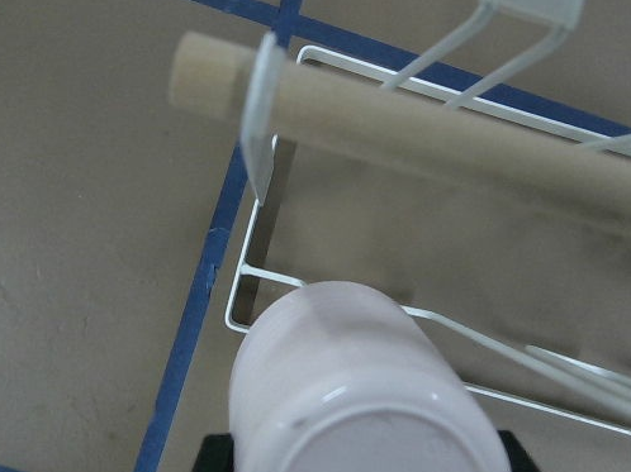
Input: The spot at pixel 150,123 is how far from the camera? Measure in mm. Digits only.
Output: 271
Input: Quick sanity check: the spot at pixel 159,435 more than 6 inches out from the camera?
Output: yes
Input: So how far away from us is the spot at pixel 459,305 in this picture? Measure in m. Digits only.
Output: 0.277
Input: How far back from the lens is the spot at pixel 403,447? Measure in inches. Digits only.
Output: 4.7
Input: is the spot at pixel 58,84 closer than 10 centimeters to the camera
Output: no
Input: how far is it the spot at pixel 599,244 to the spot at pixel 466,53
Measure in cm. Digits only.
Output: 11.1
